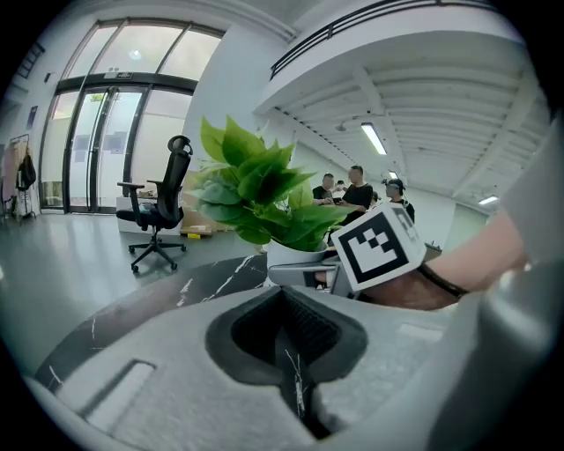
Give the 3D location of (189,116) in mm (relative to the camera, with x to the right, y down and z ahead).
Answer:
(-1574, -1810, 1611)

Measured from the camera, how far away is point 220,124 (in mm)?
1946

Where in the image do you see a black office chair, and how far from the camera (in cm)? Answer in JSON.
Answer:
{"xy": [163, 207], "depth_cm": 91.5}

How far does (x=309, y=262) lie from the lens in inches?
7.33

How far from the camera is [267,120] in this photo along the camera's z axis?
237.9 centimetres

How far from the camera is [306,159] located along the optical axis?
11.111 ft

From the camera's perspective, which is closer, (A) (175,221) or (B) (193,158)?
(A) (175,221)

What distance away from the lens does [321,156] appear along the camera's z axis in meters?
3.675

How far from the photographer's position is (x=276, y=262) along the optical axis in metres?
0.205

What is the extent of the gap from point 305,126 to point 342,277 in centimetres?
376.9

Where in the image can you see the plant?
[256, 190]

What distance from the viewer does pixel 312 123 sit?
2.691 metres

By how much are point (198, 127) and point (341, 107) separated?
2523mm

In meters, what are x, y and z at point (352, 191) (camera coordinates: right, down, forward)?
(0.963, -0.431, 1.658)

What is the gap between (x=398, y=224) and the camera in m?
0.094

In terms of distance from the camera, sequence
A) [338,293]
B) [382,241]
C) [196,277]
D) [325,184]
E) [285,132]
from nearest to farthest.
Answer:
[382,241] → [338,293] → [196,277] → [325,184] → [285,132]

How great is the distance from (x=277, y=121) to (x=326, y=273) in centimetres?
329.0

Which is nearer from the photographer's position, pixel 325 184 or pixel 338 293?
pixel 338 293

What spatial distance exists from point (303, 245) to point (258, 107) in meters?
2.858
